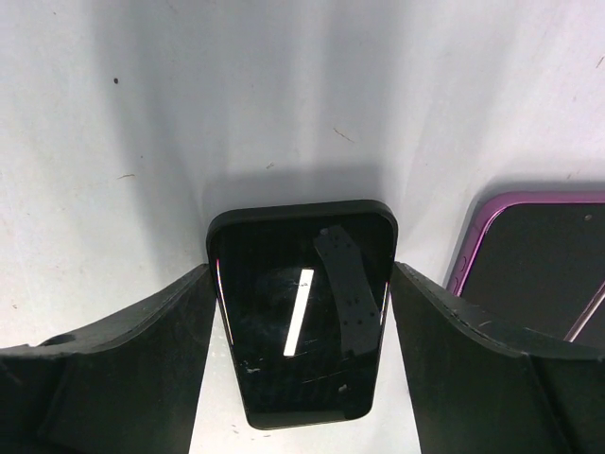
the purple phone at pixel (544,255) range from camera (cm):
16
the surface at (396,22) range from camera (cm):
11
front-most of the surface at (282,96), the surface at (322,297):
surface at (282,96)
